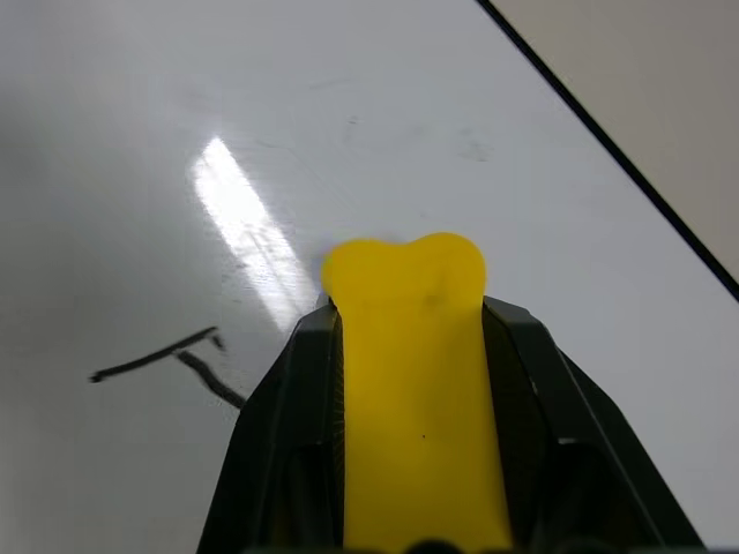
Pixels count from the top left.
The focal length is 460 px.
How far into the scene is the yellow eraser at (417,403), counting from the camera? In cm, please. Answer: 8.4
Taking depth into account, what's the distance between the yellow eraser at (417,403) and the spot at (505,332)? In cm, please. Answer: 2.0
Work out how far the spot at (416,343) is from the spot at (266,331). In cm, please. Answer: 3.8
Not the pixel distance, the real one: how far is the spot at (321,169) from the spot at (566,111)? In cm, please. Answer: 7.7
From the camera, how far is the spot at (566,111)? In cm, please. Answer: 13.7
How far are the spot at (370,210) and the spot at (487,309) from each other? In cm, please. Answer: 4.6
With the spot at (416,343) as zero, what's the depth of the spot at (321,169)? In cm, please. Answer: 3.6
Which one is farther, camera-wise: the spot at (370,210) or the spot at (487,309)? Answer: spot at (370,210)
